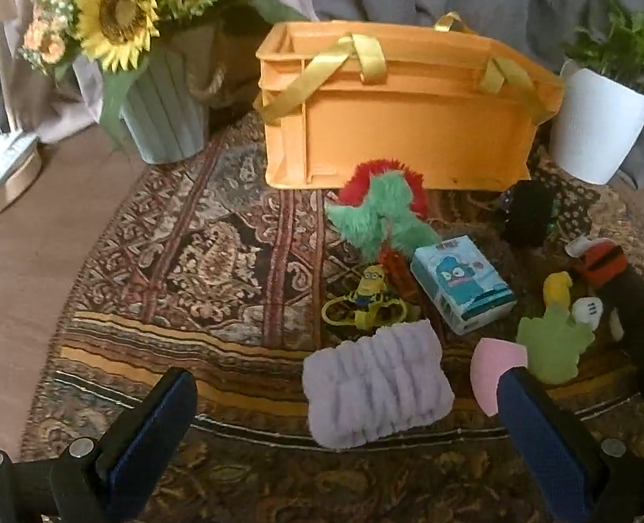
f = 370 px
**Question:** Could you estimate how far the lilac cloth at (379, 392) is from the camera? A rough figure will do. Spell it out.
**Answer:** One hundred eighty-one millimetres

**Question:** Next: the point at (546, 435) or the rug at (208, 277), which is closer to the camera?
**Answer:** The point at (546, 435)

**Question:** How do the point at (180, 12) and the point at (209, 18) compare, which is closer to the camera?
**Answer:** The point at (180, 12)

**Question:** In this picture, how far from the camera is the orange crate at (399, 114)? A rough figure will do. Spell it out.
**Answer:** Three hundred thirteen millimetres

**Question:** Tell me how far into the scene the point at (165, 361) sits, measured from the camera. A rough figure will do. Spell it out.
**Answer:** Two hundred thirty-seven millimetres

